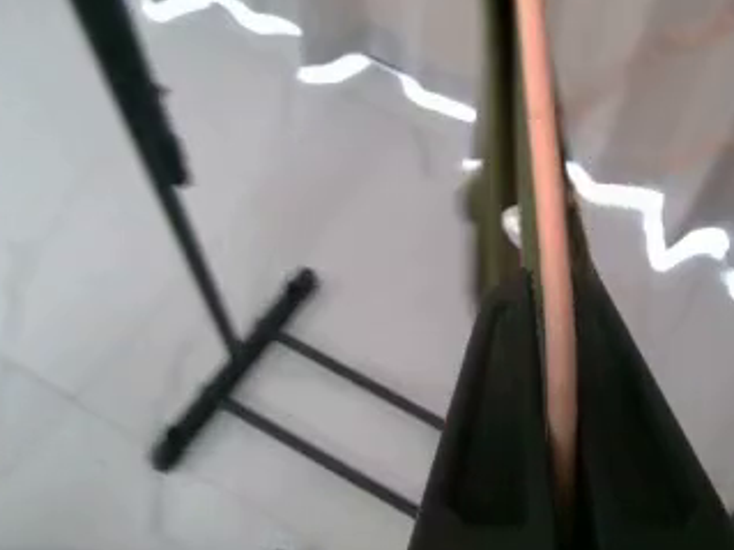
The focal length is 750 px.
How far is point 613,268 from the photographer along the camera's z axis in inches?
52.15

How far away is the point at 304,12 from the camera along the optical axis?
148.0 centimetres

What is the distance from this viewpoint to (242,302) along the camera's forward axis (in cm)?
131.1

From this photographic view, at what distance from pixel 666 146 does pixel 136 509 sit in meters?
1.036

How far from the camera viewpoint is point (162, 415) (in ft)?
3.842

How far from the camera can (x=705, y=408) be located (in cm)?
118.1

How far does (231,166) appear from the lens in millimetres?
1479

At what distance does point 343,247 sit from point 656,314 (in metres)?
0.581

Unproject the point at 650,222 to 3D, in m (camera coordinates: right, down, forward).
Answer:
(0.540, -0.103, 1.363)

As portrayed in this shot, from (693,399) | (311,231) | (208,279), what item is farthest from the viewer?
(311,231)

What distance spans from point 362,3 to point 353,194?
37.8cm

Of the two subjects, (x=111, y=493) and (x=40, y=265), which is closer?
(x=111, y=493)

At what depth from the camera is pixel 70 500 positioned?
1110mm

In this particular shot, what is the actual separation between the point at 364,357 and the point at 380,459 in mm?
183

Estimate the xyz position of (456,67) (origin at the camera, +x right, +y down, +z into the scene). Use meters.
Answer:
(0.175, -0.397, 1.433)

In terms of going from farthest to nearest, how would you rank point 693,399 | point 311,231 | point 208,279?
point 311,231
point 693,399
point 208,279

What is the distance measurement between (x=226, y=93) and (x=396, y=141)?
36.3 centimetres

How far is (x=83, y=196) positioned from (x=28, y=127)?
20.6 centimetres

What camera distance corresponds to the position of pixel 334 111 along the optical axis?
1.537 m

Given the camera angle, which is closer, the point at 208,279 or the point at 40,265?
the point at 208,279

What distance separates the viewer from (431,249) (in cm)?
137.3

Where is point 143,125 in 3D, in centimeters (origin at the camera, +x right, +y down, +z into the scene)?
(-22.2, -15.0, 79.7)
